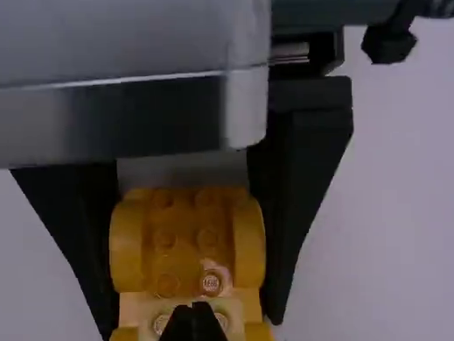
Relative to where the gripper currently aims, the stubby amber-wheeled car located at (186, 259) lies 0.2 centimeters left and 0.5 centimeters up.
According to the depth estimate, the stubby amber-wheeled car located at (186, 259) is 11.3 centimeters from the camera.
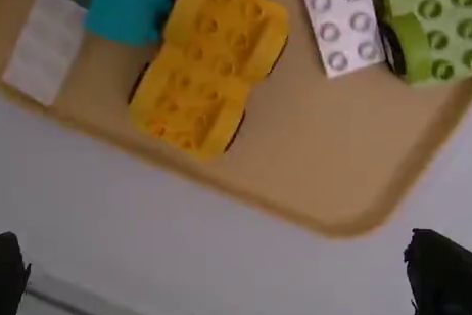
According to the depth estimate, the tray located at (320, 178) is 24.9 centimeters from the camera.
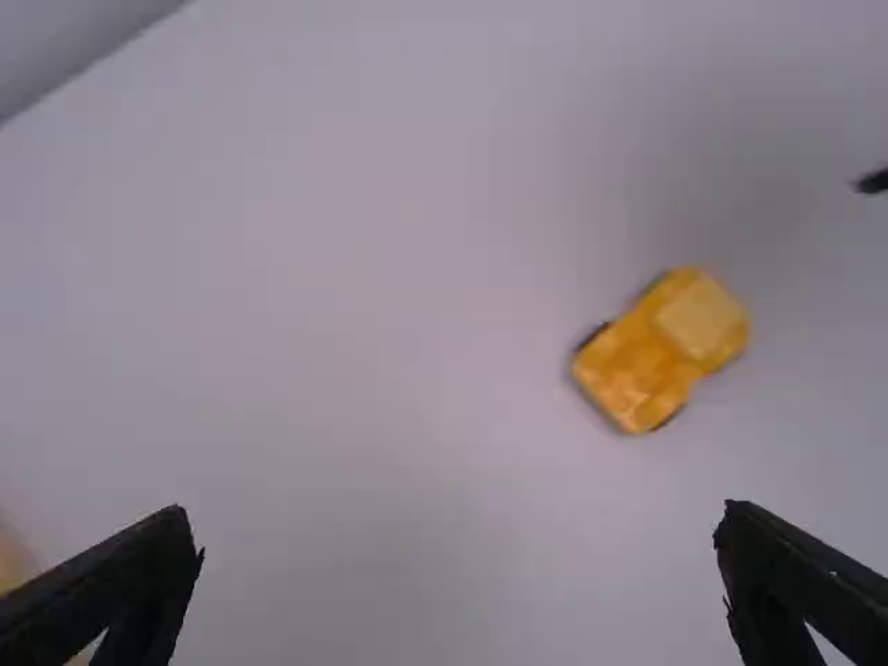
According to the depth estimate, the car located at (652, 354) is 28.9 centimeters from the camera.
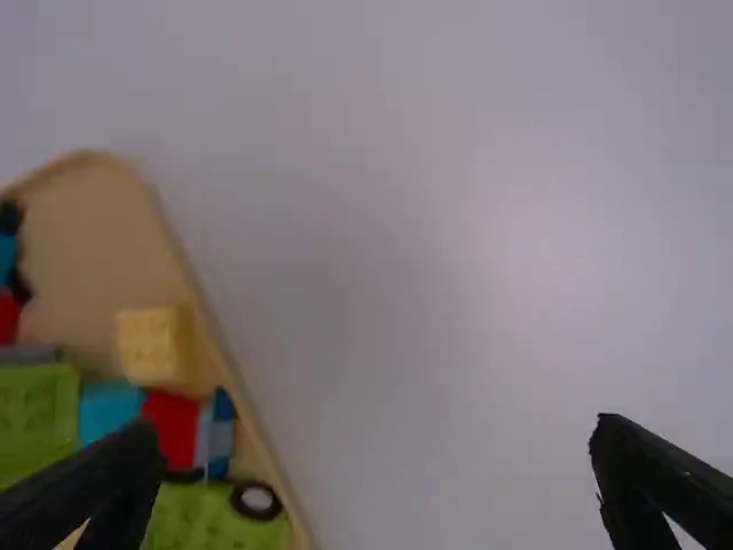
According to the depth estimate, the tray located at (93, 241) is 26.1 centimeters from the camera.
